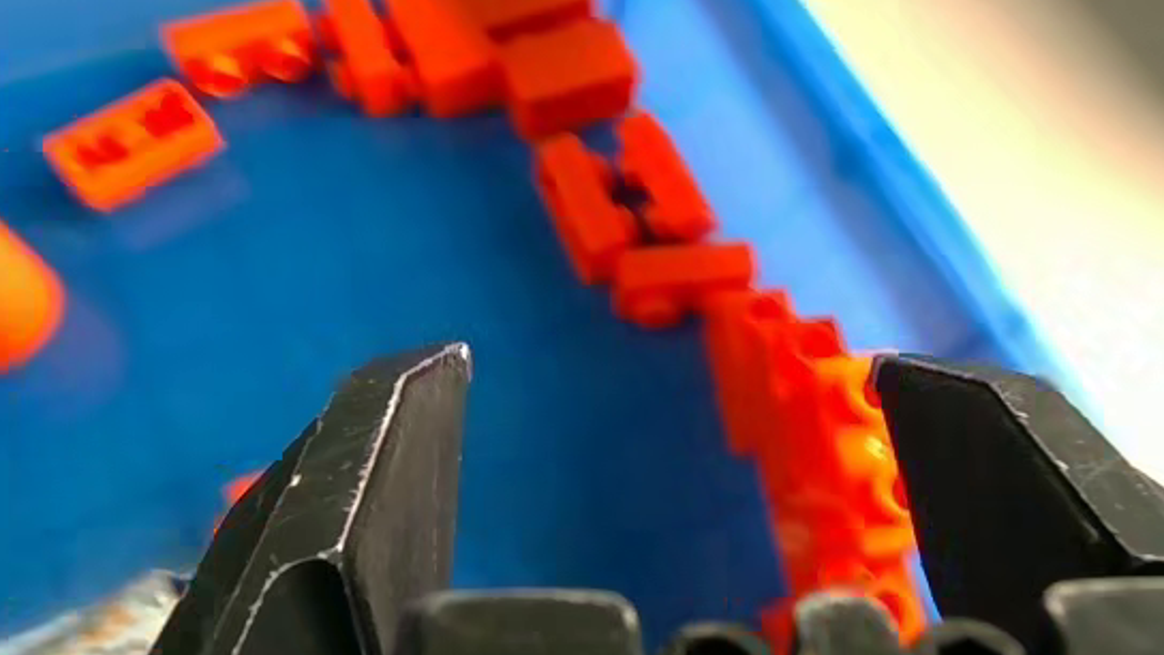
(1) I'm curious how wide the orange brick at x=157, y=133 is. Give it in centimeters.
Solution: Around 2.0 centimeters
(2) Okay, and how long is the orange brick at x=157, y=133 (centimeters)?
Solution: Around 3.3 centimeters
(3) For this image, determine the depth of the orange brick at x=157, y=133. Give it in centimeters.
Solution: Around 19.4 centimeters
